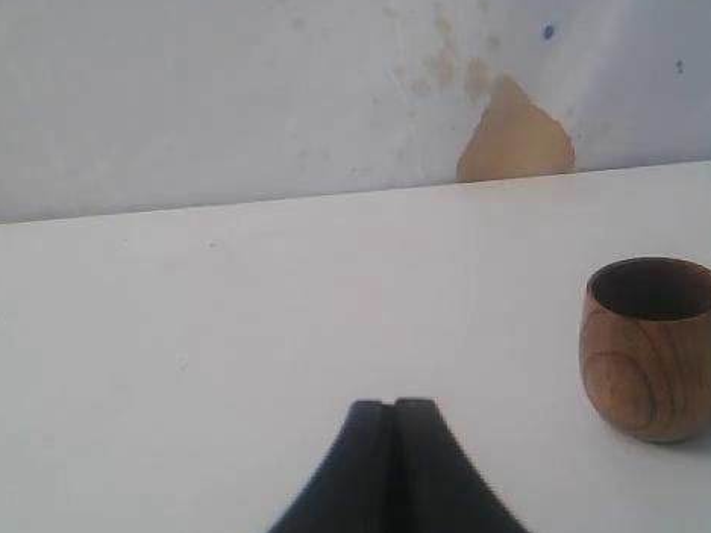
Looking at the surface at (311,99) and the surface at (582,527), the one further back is the surface at (311,99).
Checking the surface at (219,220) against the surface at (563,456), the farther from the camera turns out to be the surface at (219,220).
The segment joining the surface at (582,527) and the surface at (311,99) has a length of 45.3 cm.
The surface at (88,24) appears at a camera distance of 65.9 cm.
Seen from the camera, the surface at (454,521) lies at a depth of 8.1 cm.
